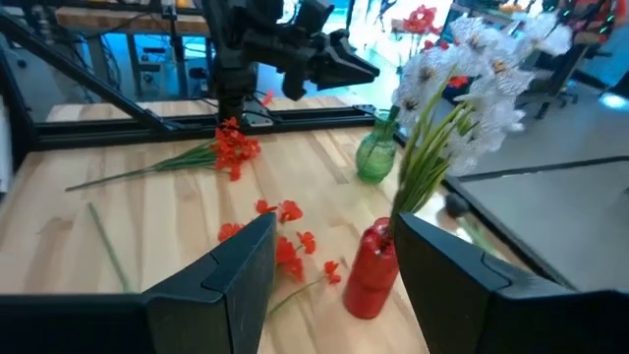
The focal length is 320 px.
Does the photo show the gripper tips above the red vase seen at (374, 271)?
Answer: Yes.
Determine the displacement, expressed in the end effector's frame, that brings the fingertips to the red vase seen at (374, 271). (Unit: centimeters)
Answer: 5.6 cm right, 16.2 cm down, 18.7 cm forward.
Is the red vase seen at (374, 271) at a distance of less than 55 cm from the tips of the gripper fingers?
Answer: Yes.
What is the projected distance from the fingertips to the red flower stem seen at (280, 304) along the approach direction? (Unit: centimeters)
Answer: About 21.1 cm.
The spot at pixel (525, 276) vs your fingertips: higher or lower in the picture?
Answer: Lower.
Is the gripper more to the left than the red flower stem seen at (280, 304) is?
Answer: No.
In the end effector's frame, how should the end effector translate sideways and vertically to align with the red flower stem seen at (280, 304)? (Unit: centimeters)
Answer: 5.0 cm left, 22.8 cm down.
